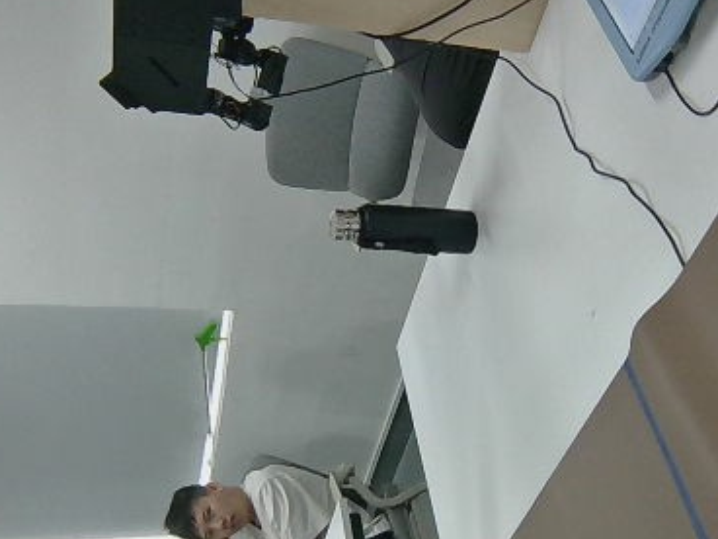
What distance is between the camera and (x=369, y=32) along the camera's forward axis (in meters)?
1.225

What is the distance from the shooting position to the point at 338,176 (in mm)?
2748

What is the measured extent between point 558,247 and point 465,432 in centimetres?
41.6

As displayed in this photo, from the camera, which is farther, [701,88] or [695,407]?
[701,88]

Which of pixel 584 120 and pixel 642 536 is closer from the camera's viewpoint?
pixel 642 536

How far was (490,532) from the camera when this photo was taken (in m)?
1.309

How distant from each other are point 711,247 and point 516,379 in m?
0.606

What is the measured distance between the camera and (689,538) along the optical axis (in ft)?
2.240

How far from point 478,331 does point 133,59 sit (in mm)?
626

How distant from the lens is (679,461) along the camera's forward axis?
70.0 centimetres

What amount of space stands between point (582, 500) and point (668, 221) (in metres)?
0.300

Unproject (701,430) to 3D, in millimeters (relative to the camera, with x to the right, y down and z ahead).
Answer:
(265, 124, 674)

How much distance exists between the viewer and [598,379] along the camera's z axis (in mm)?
1038

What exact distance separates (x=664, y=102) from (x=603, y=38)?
16.6 centimetres

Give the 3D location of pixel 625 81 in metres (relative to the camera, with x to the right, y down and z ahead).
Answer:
(0.300, -0.212, 1.011)

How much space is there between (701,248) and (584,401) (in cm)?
41.7

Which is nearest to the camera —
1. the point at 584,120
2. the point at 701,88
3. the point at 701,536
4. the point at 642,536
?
the point at 701,536

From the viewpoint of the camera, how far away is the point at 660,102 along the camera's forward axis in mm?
942

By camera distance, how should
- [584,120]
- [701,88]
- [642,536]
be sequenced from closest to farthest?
1. [642,536]
2. [701,88]
3. [584,120]

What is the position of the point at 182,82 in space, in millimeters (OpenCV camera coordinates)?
(-229, -242, 1229)

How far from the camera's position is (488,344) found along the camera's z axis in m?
1.354

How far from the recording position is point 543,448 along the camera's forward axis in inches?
45.77
